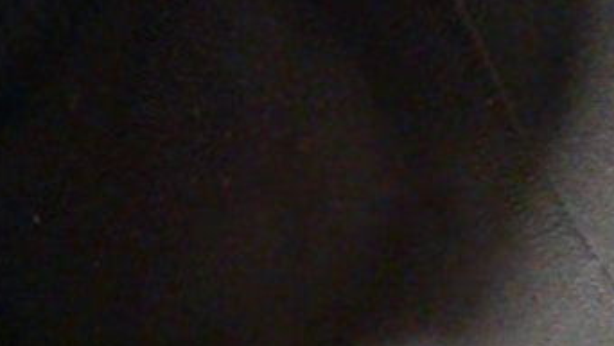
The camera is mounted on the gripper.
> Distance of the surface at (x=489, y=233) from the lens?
Around 4.2 inches
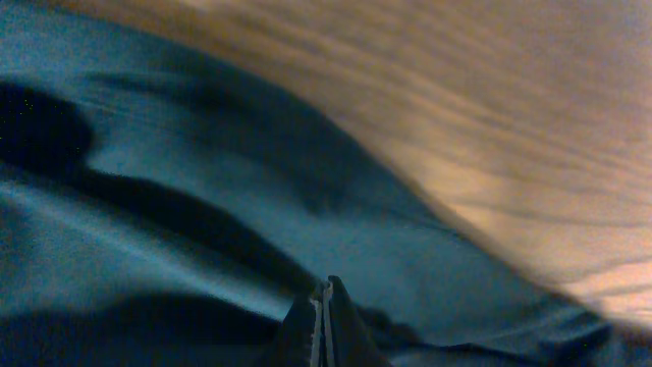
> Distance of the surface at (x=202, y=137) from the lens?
Around 4.4 inches
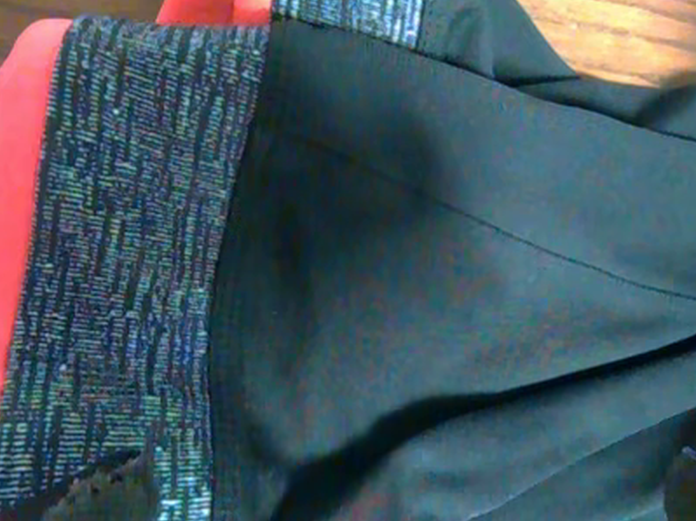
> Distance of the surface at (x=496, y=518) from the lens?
Around 7.1 inches
